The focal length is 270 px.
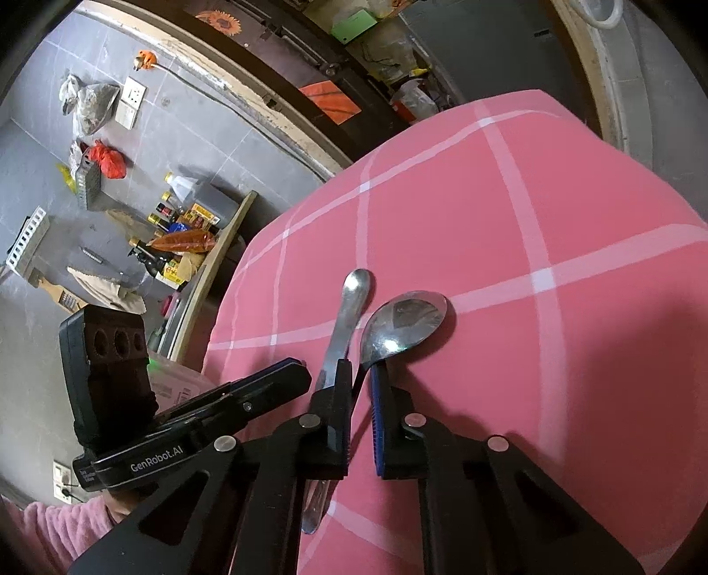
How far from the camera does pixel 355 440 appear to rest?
0.387ft

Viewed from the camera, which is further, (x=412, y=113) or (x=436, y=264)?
(x=412, y=113)

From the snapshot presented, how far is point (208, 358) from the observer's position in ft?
1.089

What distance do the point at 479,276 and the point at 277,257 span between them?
7.85 inches

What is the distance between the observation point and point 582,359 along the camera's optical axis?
0.206 ft

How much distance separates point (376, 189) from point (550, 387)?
0.161 m

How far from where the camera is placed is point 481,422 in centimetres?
8.0

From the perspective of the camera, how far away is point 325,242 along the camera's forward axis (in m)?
0.203

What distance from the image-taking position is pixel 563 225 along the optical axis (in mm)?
83

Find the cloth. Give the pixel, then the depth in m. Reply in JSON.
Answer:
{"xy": [531, 199], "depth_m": 0.096}

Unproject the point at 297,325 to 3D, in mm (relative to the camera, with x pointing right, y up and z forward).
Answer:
(-43, -20, 199)

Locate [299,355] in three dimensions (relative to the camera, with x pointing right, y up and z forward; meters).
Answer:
(-0.039, -0.039, 0.183)

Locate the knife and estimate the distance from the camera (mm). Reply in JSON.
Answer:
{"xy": [350, 310], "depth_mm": 155}

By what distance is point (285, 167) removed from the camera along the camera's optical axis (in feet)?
2.068

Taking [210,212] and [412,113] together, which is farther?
[412,113]

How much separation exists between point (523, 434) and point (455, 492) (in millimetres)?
38

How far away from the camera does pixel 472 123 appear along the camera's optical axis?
13.3 cm

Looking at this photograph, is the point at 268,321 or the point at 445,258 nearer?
the point at 445,258

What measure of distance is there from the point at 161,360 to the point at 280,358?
0.170 meters
